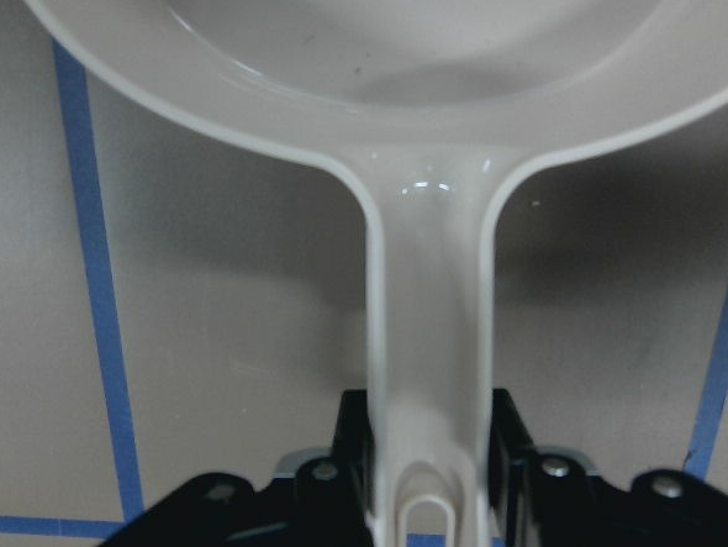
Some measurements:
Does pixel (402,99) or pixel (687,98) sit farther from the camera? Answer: pixel (402,99)
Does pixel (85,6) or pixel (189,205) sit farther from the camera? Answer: pixel (189,205)
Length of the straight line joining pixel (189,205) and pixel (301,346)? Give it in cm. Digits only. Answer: 6.7
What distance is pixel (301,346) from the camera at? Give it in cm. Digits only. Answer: 22.4
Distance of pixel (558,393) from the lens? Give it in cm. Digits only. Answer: 22.4
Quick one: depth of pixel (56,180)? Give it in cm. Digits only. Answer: 21.0
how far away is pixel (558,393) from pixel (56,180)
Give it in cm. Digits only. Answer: 20.3
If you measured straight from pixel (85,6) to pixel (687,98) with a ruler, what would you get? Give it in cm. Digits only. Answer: 15.5
